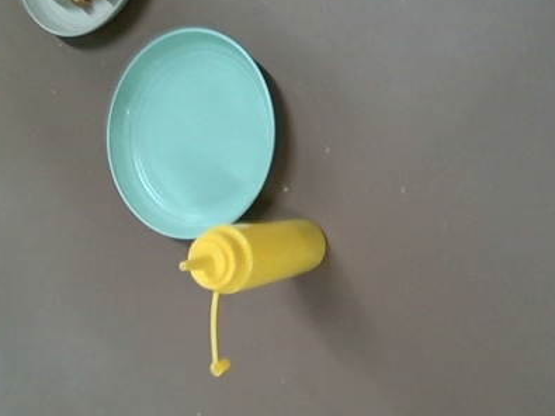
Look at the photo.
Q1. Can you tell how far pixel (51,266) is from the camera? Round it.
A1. about 65 centimeters

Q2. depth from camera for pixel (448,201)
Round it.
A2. about 43 centimeters

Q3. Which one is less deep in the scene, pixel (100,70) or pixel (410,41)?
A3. pixel (410,41)

